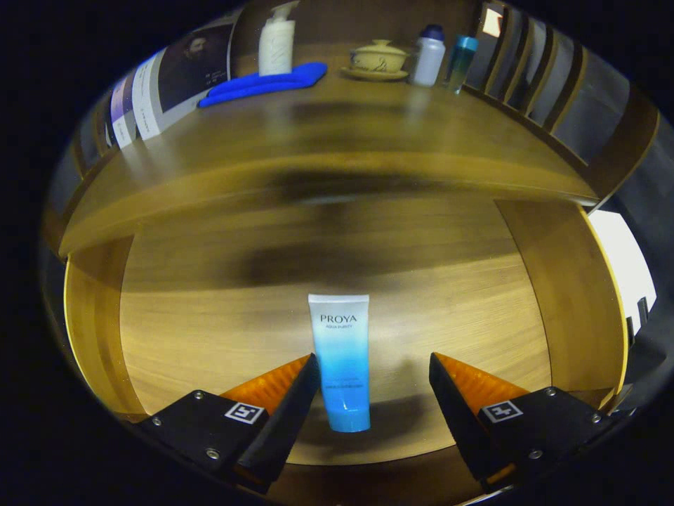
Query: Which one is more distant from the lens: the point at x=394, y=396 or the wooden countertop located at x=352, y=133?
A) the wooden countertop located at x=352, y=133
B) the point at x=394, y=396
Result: B
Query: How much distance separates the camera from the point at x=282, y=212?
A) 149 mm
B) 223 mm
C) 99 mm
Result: B
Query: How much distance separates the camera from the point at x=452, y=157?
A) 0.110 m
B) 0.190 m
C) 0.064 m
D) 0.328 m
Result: A
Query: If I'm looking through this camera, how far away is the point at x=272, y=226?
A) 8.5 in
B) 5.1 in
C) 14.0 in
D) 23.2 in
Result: A
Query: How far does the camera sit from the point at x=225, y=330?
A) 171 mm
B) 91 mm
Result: A
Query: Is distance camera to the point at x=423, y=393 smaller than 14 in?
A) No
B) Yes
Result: B
